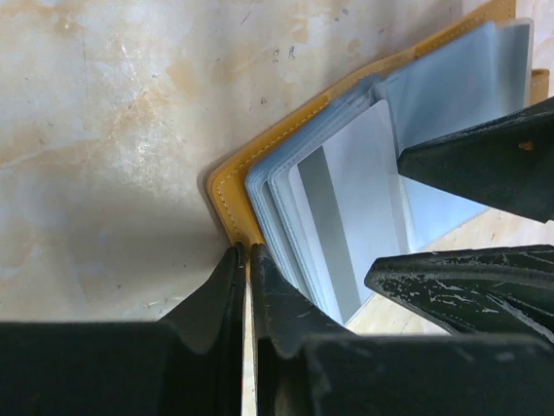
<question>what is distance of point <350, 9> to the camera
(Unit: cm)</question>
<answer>Roughly 15.3 centimeters</answer>
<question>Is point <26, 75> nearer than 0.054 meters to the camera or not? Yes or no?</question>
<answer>No</answer>
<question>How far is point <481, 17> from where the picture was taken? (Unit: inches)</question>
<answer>Roughly 8.1 inches</answer>
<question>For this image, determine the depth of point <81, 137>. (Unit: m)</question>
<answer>Roughly 0.106 meters</answer>
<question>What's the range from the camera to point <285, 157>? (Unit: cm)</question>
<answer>Roughly 14.3 centimeters</answer>
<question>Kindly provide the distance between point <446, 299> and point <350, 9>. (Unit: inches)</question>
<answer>Roughly 4.1 inches</answer>
